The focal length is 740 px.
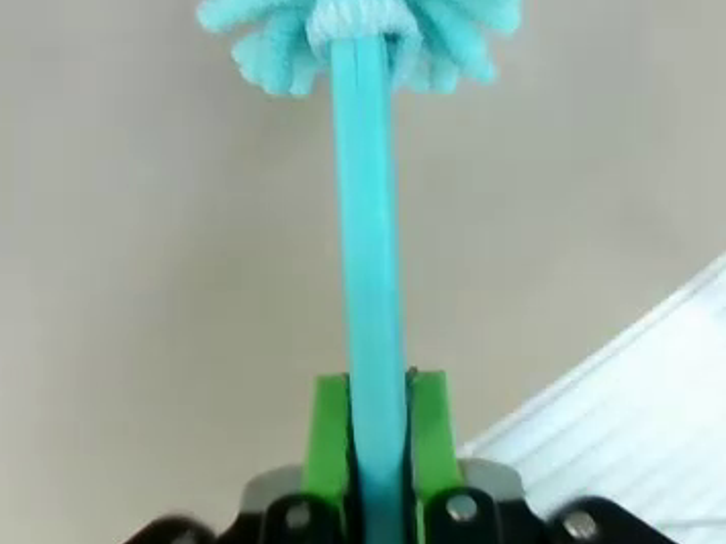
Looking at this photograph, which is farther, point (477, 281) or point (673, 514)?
point (673, 514)

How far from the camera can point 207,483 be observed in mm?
366

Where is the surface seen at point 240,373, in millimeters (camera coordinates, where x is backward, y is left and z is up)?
(-347, 57, -48)

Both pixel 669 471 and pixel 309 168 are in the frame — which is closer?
pixel 309 168

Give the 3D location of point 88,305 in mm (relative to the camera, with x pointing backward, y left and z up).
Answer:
(-328, 126, -17)

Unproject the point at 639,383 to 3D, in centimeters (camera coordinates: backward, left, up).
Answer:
(-54.0, -21.0, -8.7)

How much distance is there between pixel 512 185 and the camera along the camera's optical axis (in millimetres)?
329

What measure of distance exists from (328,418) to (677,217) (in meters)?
0.271

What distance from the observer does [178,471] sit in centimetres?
36.2

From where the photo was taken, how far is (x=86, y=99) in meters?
0.297

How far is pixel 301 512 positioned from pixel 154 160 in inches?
9.18

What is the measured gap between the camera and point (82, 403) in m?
0.345

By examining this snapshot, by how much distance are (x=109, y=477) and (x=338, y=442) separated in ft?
0.912

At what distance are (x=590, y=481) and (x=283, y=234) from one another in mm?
366

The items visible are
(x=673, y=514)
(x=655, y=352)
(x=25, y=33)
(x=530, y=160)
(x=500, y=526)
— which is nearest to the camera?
(x=500, y=526)

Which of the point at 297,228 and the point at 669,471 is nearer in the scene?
the point at 297,228

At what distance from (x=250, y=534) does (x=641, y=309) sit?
29.5 cm

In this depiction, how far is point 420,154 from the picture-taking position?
32.0cm

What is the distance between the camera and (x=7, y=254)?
1.037ft

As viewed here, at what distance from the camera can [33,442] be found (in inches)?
13.79

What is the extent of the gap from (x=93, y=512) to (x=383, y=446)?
0.983ft

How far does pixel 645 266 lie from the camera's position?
35.0cm

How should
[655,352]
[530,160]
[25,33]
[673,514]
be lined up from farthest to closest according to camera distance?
[673,514] > [655,352] > [530,160] > [25,33]
